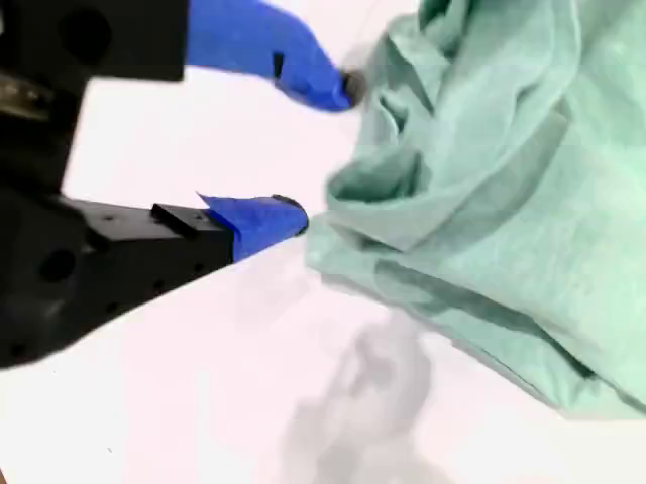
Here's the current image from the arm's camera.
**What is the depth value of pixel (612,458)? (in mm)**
133

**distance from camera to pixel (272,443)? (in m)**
0.207

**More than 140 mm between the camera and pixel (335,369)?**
Yes

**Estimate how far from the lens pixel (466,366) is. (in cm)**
15.9

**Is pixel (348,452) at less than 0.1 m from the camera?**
No

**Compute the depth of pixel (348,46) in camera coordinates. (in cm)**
20.0

